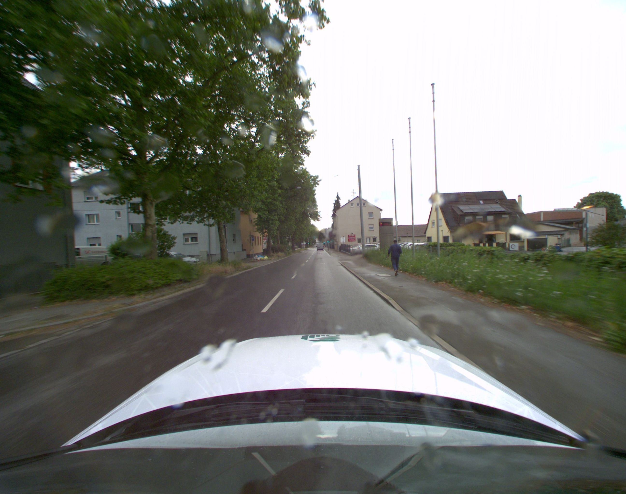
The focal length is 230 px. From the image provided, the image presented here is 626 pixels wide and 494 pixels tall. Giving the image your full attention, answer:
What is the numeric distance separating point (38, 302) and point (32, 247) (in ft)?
20.6

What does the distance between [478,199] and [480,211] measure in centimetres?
376

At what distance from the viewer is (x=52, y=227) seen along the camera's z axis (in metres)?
12.8

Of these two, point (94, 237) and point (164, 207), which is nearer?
point (164, 207)

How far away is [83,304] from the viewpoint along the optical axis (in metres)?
6.25

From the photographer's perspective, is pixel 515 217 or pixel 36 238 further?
pixel 515 217

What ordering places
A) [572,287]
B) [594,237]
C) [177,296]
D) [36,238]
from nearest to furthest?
[572,287] → [177,296] → [36,238] → [594,237]

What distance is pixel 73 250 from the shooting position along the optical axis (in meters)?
13.8

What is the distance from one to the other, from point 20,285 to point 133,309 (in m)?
7.81

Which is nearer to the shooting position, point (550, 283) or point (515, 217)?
point (550, 283)

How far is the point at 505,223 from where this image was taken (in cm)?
3831

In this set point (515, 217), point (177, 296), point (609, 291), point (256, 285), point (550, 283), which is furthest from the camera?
point (515, 217)

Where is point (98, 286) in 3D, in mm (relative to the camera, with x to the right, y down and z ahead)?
(-6490, 1210, 6935)

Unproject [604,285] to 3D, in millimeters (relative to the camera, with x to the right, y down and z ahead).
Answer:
(5569, 765, 4550)

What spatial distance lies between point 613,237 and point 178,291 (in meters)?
34.7

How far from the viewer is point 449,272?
27.6ft

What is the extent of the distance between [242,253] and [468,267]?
3202 centimetres

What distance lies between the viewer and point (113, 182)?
8.14 metres

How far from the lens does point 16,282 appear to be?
30.0 ft

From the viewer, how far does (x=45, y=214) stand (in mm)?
12444

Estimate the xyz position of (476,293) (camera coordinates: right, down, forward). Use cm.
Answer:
(432, 128, 636)

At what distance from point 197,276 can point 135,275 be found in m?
2.68

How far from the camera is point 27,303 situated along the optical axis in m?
8.09
